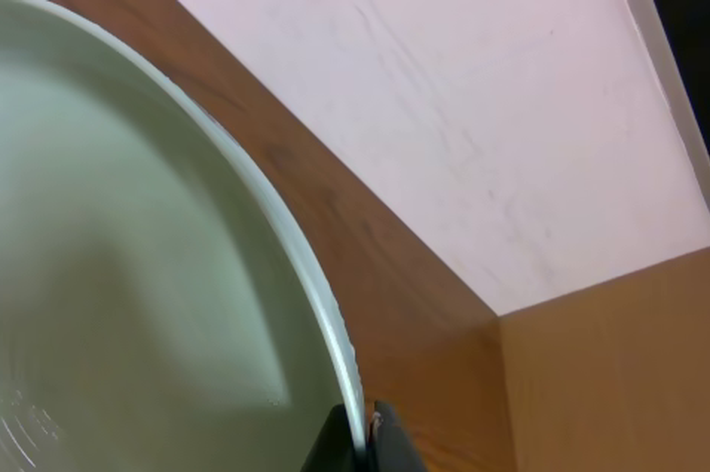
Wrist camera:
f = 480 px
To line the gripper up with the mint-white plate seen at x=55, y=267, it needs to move 8.6 centimeters left.
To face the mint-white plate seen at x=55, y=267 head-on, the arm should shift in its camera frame up.
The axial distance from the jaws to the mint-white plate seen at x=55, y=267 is 5.5 centimeters.
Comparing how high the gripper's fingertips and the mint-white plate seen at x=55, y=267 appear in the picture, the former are lower.
